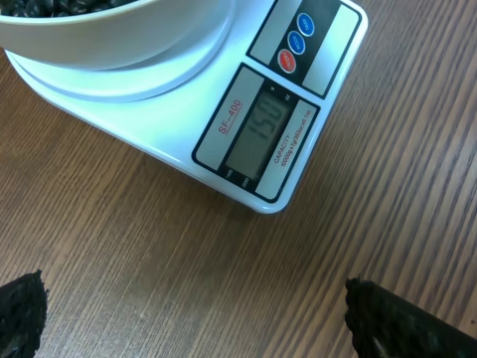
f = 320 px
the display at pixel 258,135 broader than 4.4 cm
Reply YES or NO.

NO

